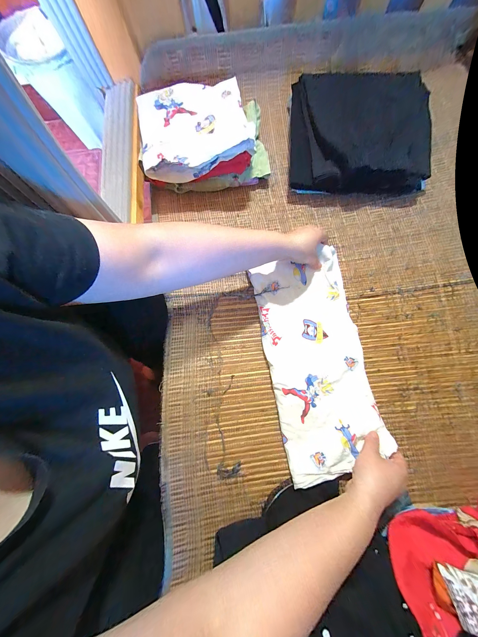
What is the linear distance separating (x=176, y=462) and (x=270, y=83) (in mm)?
814

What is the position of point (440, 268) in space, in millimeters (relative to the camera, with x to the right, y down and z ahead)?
(392, -98, 409)

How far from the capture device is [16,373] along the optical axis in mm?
154

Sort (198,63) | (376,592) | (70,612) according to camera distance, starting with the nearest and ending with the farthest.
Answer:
(70,612) → (376,592) → (198,63)

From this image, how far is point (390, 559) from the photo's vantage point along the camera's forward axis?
12.00 inches

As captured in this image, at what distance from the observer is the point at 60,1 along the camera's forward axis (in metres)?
0.34

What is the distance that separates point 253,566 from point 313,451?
17.4 cm

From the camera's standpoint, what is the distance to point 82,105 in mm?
759

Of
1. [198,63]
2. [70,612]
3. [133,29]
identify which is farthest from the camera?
[133,29]

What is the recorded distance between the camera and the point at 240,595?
207 millimetres

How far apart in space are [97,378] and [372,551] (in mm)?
461

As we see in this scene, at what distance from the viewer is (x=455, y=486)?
348 mm

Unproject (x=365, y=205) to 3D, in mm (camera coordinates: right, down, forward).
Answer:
(272, -243, 450)

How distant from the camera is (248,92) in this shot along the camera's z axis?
0.49 meters

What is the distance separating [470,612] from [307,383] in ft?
0.99

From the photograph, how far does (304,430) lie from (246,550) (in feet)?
0.57

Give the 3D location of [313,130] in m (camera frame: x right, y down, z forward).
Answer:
(0.149, -0.376, 0.421)

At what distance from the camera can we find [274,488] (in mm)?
352

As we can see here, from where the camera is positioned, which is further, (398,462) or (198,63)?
(198,63)

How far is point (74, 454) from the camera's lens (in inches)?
7.66

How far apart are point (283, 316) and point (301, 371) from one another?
10.7 centimetres

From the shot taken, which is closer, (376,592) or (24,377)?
(24,377)
